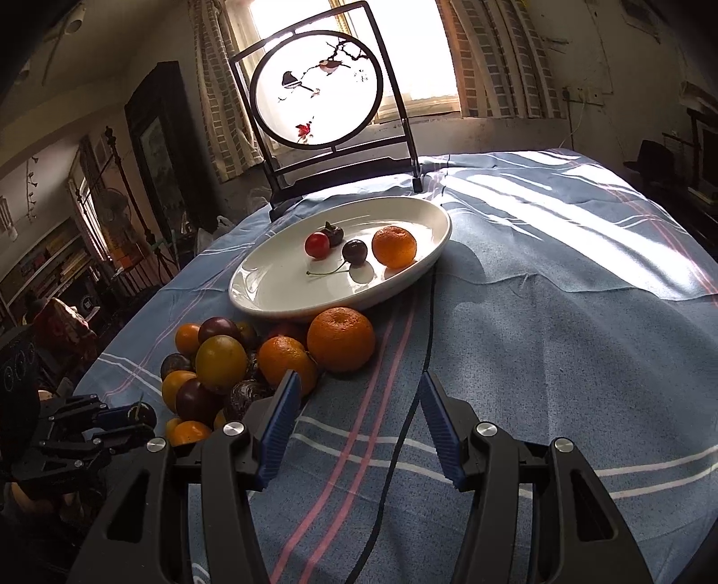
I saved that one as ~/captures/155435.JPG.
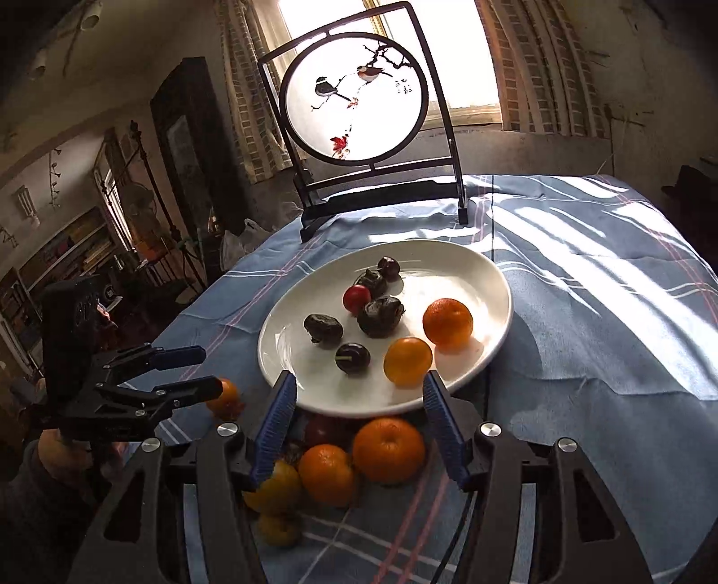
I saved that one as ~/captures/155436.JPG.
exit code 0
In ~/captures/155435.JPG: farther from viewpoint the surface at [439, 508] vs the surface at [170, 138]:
The surface at [170, 138]
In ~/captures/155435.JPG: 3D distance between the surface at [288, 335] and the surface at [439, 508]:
15.7 cm
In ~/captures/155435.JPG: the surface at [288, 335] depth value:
20.4 cm
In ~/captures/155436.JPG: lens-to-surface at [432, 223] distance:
49.1 cm
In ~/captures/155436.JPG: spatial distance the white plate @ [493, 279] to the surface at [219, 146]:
176.7 cm
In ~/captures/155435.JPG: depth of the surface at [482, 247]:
25.4 cm
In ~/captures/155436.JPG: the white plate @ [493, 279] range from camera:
25.3 cm
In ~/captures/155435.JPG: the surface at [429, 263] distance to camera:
21.9 cm
